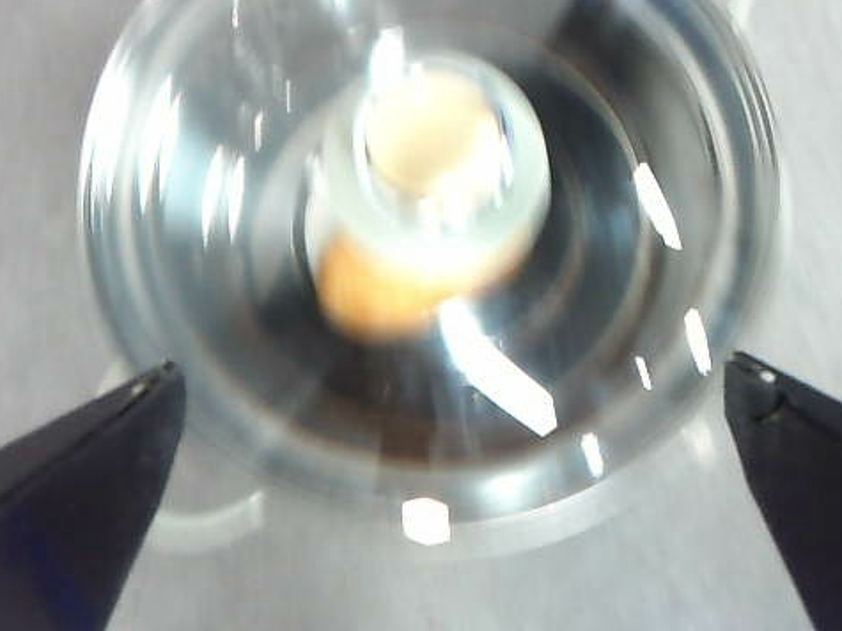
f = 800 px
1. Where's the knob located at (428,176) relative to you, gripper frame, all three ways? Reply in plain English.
In the tool frame, the knob located at (428,176) is offset from the fingertips by 0.8 cm to the left, 0.3 cm up and 10.5 cm forward.
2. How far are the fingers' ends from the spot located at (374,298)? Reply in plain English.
The spot located at (374,298) sits 17.4 cm from the gripper's fingertips.
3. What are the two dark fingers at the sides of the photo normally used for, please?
Gripping objects
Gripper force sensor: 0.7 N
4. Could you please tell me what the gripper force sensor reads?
The gripper force sensor reads 0.7 N.
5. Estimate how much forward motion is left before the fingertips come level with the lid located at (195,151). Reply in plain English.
Along where the gripper points, the separation between its tips and the lid located at (195,151) is 18.9 cm.
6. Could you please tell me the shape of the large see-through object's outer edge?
Round
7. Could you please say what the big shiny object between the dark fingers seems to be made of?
It seems to be made of clear glass or a similar transparent material.
